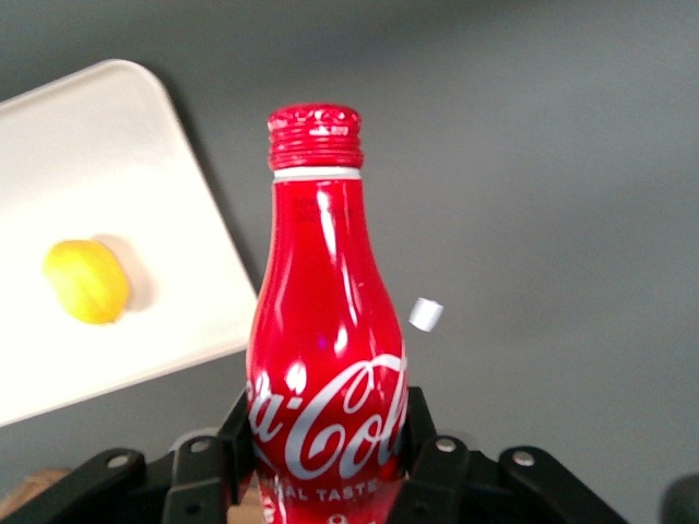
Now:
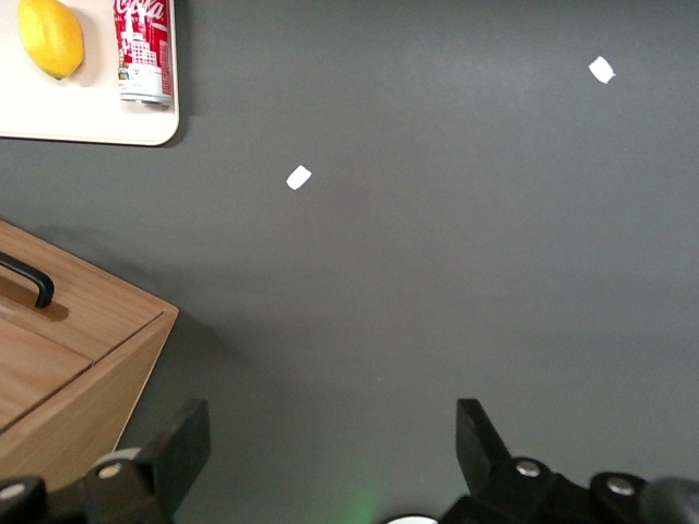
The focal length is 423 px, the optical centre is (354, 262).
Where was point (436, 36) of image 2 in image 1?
[541, 78]
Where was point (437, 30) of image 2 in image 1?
[539, 69]
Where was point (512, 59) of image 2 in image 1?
[654, 62]
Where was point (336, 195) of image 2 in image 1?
[477, 316]
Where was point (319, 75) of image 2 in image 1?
[407, 188]
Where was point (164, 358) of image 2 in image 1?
out of view
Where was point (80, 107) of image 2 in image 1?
[144, 333]
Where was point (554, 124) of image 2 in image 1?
out of view
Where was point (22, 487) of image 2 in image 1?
on the gripper
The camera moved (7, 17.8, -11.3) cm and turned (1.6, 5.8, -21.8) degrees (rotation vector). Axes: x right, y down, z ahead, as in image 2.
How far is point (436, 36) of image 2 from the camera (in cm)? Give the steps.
In image 1: (541, 78)
Lens distortion: small
Without the rotation = (541, 78) rotated by (-1.6, -5.8, 21.8) degrees = (540, 169)
Parallax in y = 169 - 36 = 133 px
Pixels from centre = 169 - 262 = -93 px
Depth = (focal length · move down - pixels from centre · move ahead) / parallax = (423 · 17.8 - (-93) · (-11.3)) / 133 = (7529.4 - 1050.9) / 133 = 6478.5 / 133 = 48.7 cm
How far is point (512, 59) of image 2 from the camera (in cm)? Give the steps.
In image 1: (654, 62)
Lens distortion: small
Without the rotation = (654, 62) rotated by (-1.6, -5.8, 21.8) degrees = (638, 197)
Parallax in y = 197 - 59 = 138 px
Pixels from centre = 197 - 262 = -65 px
Depth = (focal length · move down - pixels from centre · move ahead) / parallax = (423 · 17.8 - (-65) · (-11.3)) / 138 = (7529.4 - 734.5) / 138 = 6794.9 / 138 = 49.2 cm
